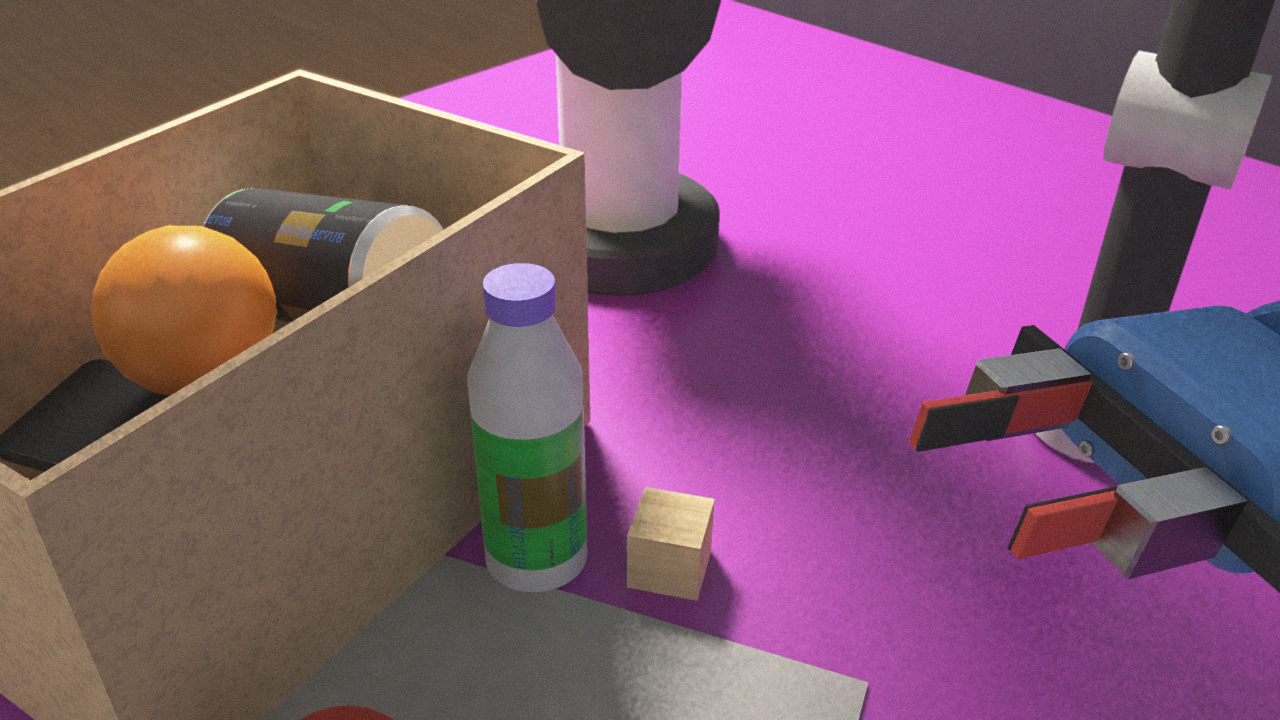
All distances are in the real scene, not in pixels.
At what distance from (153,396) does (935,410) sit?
381 millimetres

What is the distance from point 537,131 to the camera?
98.5 centimetres

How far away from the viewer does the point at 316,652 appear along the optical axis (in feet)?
1.62

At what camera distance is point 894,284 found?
0.78 metres

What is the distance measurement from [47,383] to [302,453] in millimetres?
200

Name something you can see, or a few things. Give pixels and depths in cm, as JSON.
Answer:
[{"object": "cube", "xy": [670, 543], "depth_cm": 51.9}]

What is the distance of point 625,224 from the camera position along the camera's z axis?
76.2 centimetres

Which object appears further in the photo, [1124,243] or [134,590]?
[1124,243]

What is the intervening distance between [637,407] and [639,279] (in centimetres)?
12.4

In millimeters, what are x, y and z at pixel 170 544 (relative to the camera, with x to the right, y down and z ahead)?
(-169, 67, 399)

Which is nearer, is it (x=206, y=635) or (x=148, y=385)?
(x=206, y=635)

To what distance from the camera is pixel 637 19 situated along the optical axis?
66.2cm

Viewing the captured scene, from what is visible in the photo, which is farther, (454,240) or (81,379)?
(81,379)

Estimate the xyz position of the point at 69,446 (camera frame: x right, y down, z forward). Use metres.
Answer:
(-0.256, 0.039, 0.496)

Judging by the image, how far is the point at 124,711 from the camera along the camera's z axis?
0.41 m

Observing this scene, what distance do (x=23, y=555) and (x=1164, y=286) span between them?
0.53 metres

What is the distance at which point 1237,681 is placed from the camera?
500mm

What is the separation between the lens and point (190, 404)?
38.6 centimetres
